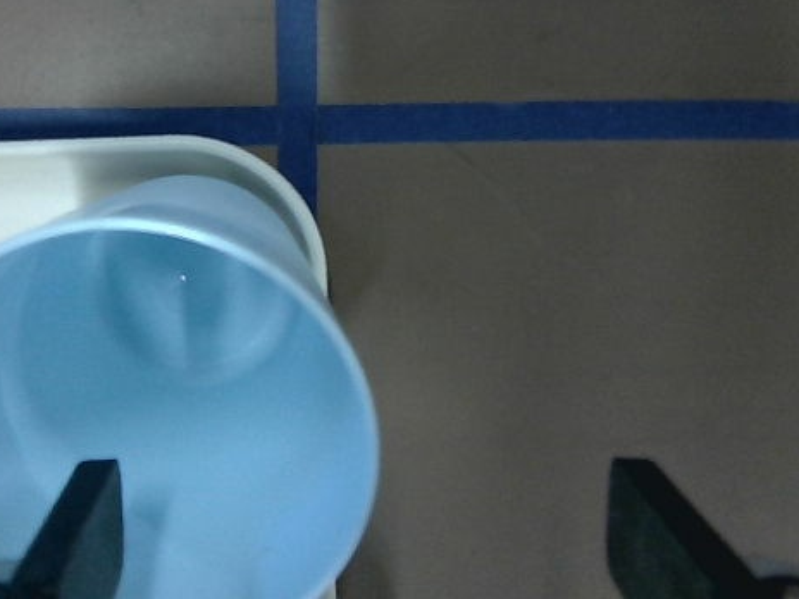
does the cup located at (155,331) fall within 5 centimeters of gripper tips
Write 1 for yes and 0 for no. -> 0
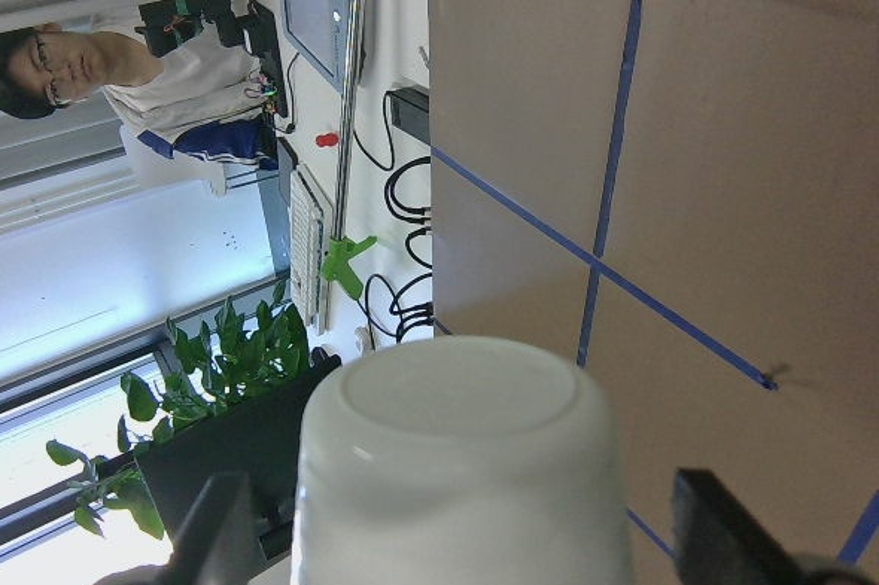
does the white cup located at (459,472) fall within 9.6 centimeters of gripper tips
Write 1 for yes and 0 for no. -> 1
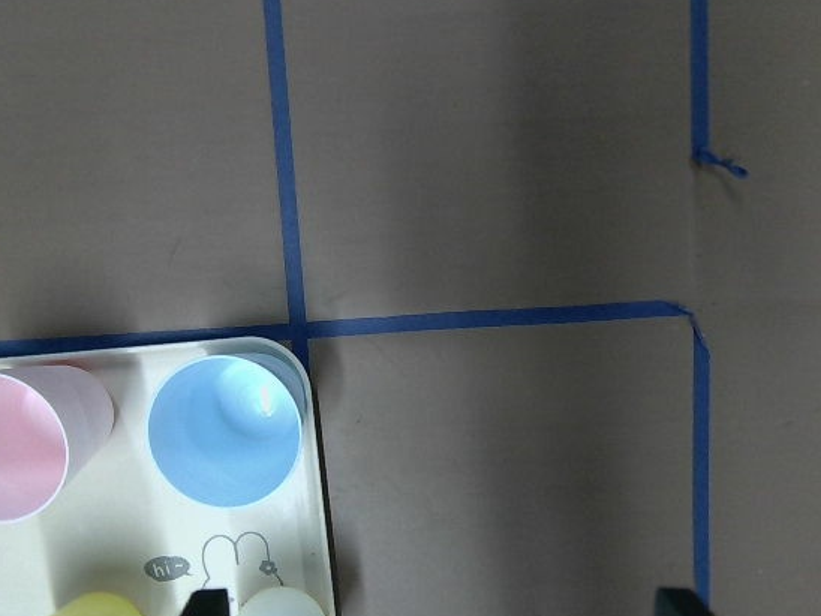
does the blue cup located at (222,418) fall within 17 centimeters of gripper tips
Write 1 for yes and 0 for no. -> 0
